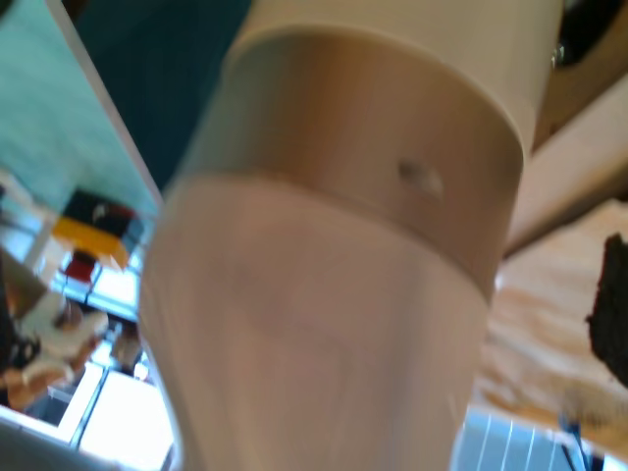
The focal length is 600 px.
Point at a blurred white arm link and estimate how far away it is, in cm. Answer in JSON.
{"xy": [343, 246], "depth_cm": 11.8}
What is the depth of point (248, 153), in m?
0.129
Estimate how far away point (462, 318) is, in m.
0.128
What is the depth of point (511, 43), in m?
0.148
